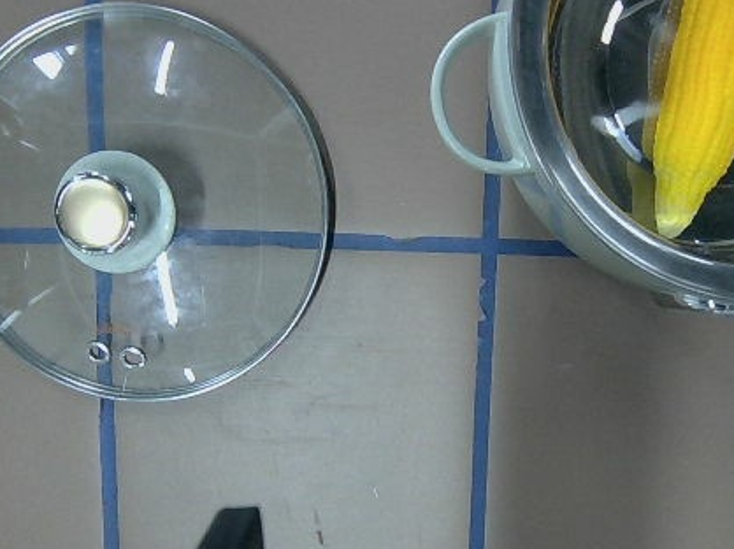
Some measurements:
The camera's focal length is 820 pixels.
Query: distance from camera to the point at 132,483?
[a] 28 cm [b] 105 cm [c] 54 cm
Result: c
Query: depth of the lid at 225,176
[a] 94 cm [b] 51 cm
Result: b
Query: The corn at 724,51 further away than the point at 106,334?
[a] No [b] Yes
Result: a
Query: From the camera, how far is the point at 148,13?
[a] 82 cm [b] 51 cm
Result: b
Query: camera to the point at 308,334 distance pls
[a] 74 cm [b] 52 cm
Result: b
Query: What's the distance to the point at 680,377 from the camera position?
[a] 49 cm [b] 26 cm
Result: a
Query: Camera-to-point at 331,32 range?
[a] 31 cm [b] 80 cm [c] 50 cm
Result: c
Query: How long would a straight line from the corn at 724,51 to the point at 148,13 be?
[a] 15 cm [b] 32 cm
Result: b
